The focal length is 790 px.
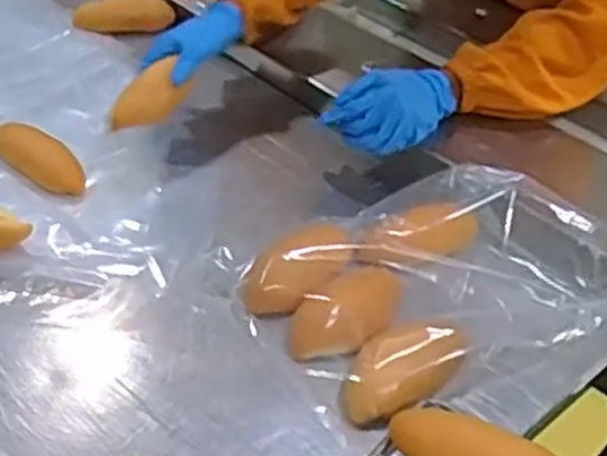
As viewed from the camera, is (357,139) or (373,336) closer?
(373,336)

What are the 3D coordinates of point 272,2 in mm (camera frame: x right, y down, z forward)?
(-45, -286, 1058)

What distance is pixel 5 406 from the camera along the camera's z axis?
687 mm

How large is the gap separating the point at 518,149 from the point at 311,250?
1.077 ft

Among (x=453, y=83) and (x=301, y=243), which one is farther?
(x=453, y=83)

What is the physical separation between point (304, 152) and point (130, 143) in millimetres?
220

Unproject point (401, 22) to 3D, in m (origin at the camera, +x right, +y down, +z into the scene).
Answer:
(0.143, -0.320, 1.347)

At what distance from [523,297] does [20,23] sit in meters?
0.825

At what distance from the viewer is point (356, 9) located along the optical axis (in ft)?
4.174

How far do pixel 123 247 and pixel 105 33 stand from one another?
45.3cm

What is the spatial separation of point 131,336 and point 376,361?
23.5 centimetres

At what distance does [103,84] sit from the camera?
3.601 feet

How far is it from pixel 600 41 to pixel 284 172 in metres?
0.383

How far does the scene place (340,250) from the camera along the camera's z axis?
84.4 cm

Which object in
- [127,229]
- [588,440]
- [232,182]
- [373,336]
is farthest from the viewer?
[588,440]

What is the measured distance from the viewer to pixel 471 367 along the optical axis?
796 millimetres

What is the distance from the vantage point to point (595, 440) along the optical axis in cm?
110.9

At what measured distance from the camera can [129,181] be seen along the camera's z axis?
3.061 ft

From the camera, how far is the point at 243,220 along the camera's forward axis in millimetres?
914

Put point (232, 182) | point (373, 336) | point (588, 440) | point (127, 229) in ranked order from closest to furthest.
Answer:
point (373, 336) < point (127, 229) < point (232, 182) < point (588, 440)

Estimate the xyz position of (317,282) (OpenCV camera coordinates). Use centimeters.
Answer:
(1.1, 5.6, 82.1)

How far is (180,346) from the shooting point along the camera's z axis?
76.6cm
